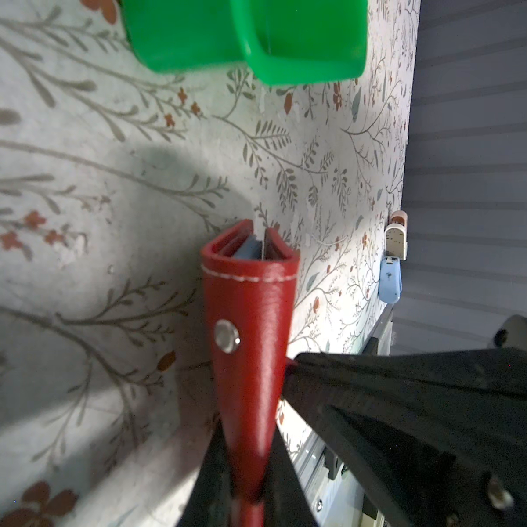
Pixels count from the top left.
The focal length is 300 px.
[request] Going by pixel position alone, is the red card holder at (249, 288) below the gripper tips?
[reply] no
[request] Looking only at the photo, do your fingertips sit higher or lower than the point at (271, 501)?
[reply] higher
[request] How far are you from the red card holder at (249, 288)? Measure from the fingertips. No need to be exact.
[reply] 0.06 m
